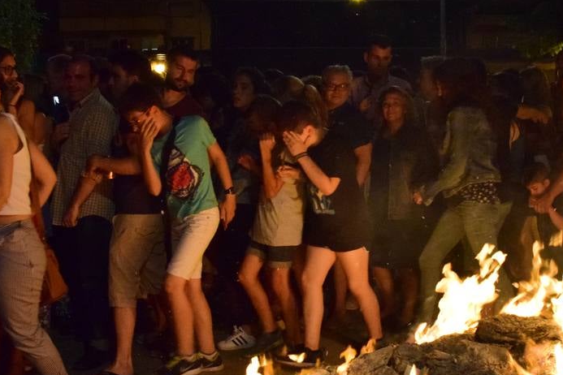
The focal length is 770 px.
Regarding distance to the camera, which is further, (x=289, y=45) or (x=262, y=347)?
(x=289, y=45)

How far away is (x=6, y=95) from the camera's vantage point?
5901 mm

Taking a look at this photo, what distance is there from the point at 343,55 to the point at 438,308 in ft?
116

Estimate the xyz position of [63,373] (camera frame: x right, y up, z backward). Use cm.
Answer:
(-150, -129, -538)

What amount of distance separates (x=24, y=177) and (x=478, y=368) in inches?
121

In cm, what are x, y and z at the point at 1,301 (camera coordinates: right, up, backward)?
(-179, -73, -501)

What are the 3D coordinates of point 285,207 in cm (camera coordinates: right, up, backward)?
(4, -16, -618)

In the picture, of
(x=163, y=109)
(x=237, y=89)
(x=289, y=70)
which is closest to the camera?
(x=163, y=109)

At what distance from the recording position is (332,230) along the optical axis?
588 cm

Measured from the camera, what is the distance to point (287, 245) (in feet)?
20.5

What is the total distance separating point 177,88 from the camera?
6688mm

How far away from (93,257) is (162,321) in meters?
1.09

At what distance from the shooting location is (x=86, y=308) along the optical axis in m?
6.50

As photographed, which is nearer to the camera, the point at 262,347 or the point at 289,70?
the point at 262,347

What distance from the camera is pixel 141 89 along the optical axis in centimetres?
569

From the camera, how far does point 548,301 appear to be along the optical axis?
18.8 feet

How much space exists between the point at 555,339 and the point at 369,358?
44.4 inches

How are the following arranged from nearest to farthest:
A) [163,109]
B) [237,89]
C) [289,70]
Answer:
[163,109] → [237,89] → [289,70]

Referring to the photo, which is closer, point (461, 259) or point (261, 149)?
point (261, 149)

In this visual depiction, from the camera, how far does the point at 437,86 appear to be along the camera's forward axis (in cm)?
650

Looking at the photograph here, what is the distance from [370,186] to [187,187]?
79.5 inches

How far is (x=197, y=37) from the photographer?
50.7 m

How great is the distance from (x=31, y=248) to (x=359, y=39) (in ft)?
126
